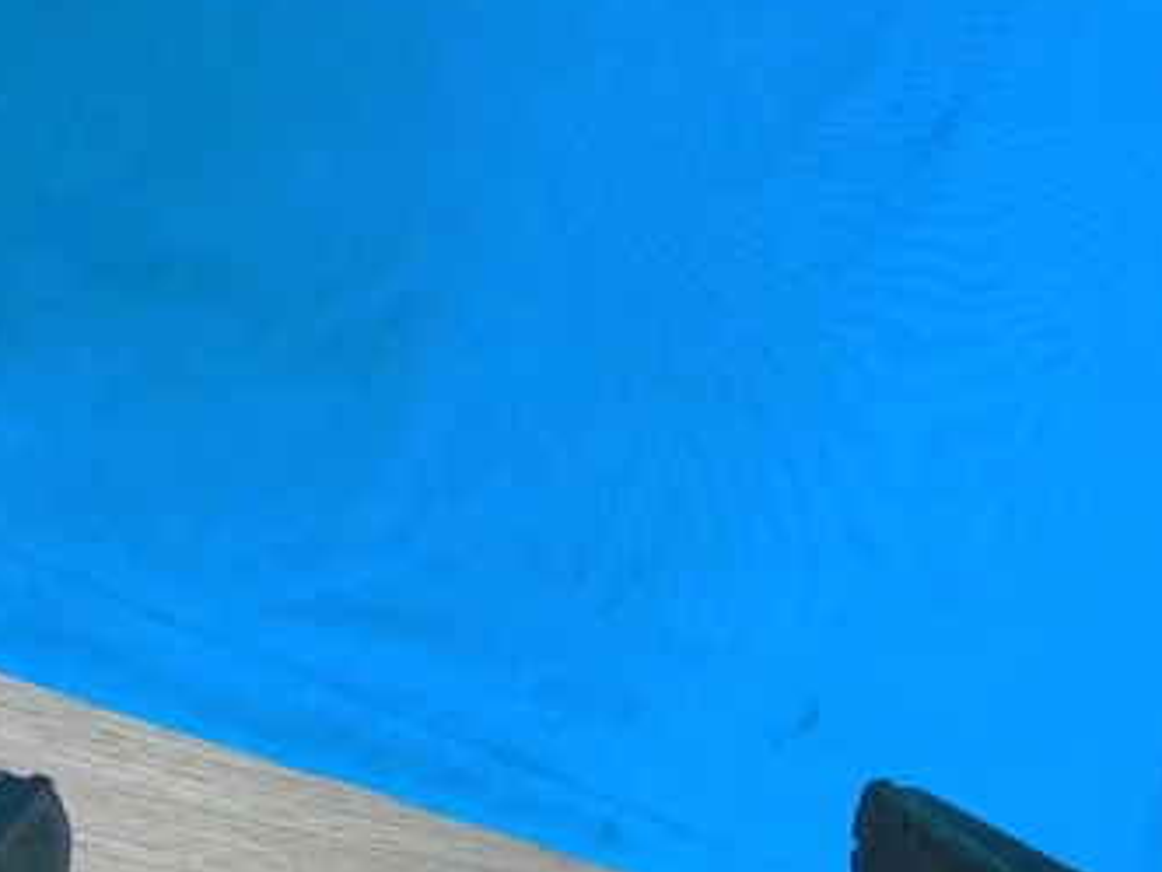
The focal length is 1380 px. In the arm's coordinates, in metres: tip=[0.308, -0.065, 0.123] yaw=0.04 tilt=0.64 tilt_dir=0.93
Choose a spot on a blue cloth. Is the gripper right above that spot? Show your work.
Blue cloth: pixel (610, 320)
Where the gripper would land: (192, 522)
Offset right in the image ≈ 0.081 m
Offset up in the image ≈ 0.029 m
Image right, in the arm's axes = (cos(yaw), sin(yaw)) = (cos(0.04), sin(0.04)) = (0.999, 0.040)
Image up, in the arm's axes = (-sin(yaw), cos(yaw)) = (-0.040, 0.999)
Move = offset right × image right + offset up × image up = 0.081 × (0.999, 0.040) + 0.029 × (-0.040, 0.999) = (0.080, 0.032) m
Target = tip + move = (0.308, -0.065) + (0.080, 0.032) = (0.388, -0.033) m
Distance to move = √(0.080² + 0.032²) = 0.086 m
Lined up (within 0.02 m)? 0.086 ≥ 0.02, so no
